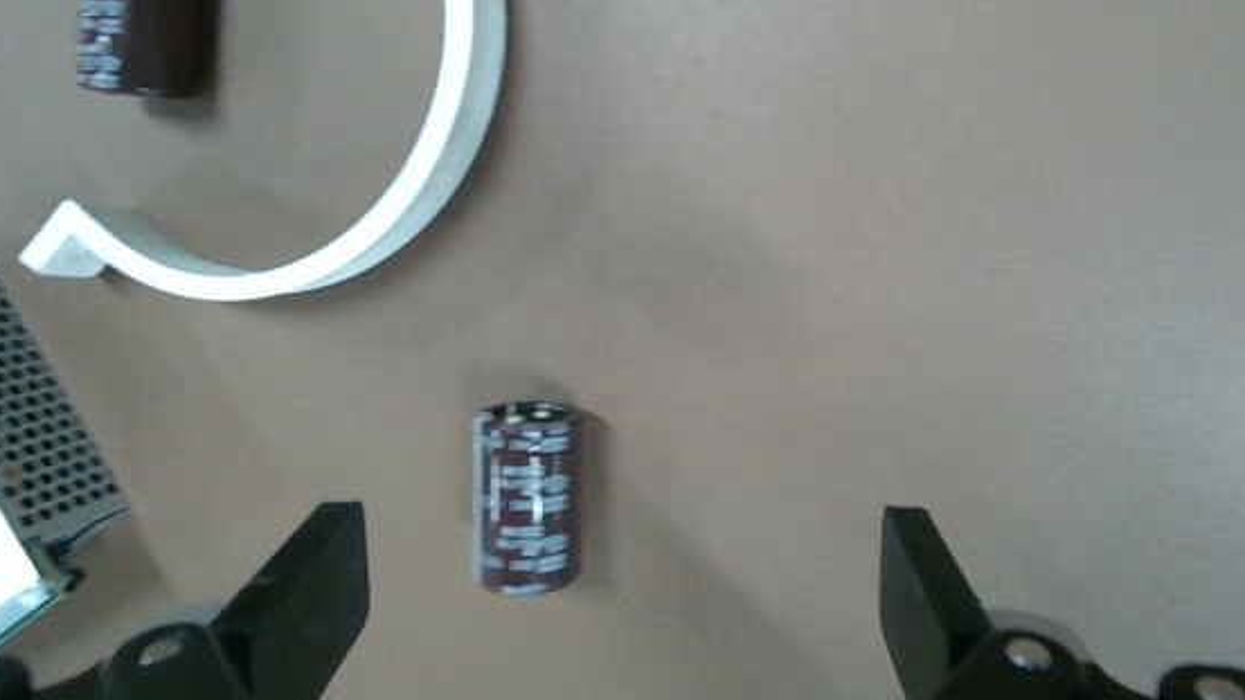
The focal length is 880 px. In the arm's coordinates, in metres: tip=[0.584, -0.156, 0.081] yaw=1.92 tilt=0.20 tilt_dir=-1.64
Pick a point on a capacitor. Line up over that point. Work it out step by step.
Capacitor: at (530, 496)
Where the gripper would land: (698, 437)
Offset right in the image ≈ -0.042 m
Offset up in the image ≈ -0.011 m
Image right, in the arm's axes = (cos(yaw), sin(yaw)) = (cos(1.92), sin(1.92)) = (-0.342, 0.940)
Image up, in the arm's axes = (-sin(yaw), cos(yaw)) = (-0.940, -0.342)
Move = offset right × image right + offset up × image up = -0.042 × (-0.342, 0.940) + (-0.011) × (-0.940, -0.342) = (0.025, -0.036) m
New position = tip + move = (0.584, -0.156) + (0.025, -0.036) = (0.609, -0.192) m
Length of the move = √(0.025² + (-0.036)²) = 0.044 m
Lined up before moving (within 0.02 m)? 0.044 ≥ 0.02, so no
